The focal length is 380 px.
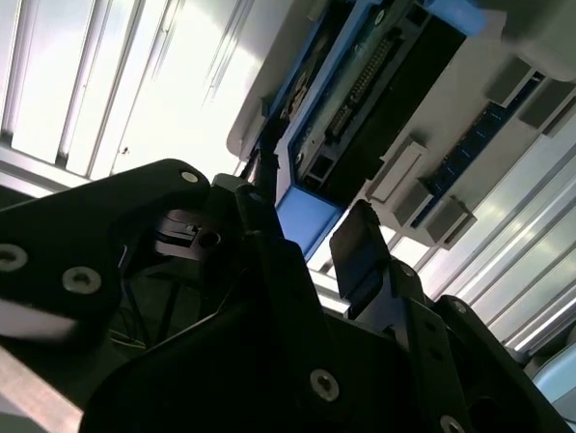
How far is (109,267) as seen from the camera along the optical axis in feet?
0.227

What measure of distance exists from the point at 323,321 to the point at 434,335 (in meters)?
0.032

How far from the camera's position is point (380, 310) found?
112mm

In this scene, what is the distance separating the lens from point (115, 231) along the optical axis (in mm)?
80

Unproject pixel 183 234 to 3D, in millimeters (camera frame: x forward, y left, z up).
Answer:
(106, 29, -5)

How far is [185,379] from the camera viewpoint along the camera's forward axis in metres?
0.066

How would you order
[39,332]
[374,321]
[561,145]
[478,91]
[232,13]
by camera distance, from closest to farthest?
1. [39,332]
2. [374,321]
3. [232,13]
4. [478,91]
5. [561,145]

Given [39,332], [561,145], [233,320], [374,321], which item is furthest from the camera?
[561,145]

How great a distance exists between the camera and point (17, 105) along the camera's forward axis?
0.880 feet

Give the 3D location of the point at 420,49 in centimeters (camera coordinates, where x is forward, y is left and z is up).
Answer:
(11.6, -4.0, 5.1)

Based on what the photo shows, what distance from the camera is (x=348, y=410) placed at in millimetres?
64

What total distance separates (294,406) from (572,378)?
1.556 feet

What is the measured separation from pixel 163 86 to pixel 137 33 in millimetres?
36

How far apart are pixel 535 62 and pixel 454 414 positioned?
12.4 cm

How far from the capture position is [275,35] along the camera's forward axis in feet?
0.826

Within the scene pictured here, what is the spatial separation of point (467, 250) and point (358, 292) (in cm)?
26.9

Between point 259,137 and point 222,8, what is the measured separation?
0.087 meters

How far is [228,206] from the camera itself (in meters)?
0.115

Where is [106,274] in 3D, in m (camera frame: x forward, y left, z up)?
(0.068, 0.032, -0.010)

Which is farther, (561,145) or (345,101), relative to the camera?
(561,145)

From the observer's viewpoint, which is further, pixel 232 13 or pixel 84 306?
pixel 232 13

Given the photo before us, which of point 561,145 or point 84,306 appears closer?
point 84,306

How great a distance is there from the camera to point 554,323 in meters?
0.417
